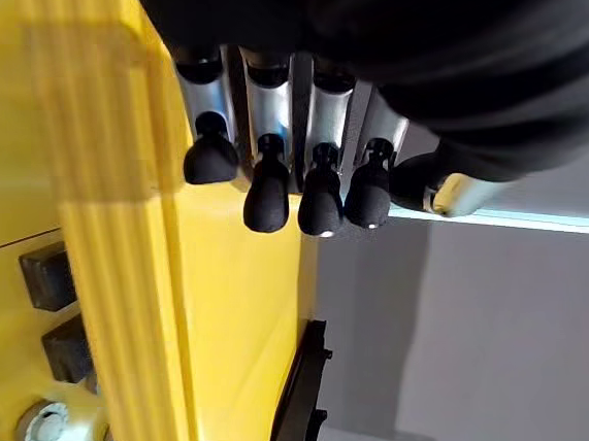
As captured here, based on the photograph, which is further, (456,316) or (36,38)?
(456,316)

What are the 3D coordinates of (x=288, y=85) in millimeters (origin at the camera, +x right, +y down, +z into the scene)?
(-2, -39, 97)

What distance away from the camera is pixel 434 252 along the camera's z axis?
82.7cm

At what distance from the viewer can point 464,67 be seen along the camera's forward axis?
50mm

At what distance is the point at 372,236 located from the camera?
2.789 ft

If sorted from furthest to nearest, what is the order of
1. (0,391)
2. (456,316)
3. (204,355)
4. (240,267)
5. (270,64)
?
(456,316)
(0,391)
(240,267)
(204,355)
(270,64)

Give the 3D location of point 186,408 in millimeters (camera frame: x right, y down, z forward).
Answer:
(-66, 115, 189)

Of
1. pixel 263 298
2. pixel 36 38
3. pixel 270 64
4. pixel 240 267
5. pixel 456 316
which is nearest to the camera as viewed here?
pixel 270 64

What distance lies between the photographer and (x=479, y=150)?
0.218 feet

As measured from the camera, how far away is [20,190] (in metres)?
0.531

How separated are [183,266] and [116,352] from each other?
67 millimetres

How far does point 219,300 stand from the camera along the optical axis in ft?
0.681

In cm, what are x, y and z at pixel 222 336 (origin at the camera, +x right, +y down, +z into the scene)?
(-4.9, 7.9, 21.5)

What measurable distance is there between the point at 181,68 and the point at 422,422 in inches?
46.10

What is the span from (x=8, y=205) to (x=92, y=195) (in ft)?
1.641

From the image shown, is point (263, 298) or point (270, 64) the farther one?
point (263, 298)

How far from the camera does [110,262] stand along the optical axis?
0.532ft

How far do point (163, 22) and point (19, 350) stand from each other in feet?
2.221

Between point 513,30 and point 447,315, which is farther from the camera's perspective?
point 447,315

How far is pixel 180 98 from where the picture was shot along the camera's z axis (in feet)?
0.502

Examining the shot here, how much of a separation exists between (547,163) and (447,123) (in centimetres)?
2.1

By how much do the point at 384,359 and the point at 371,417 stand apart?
0.227 m

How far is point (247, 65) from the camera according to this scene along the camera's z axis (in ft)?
0.305
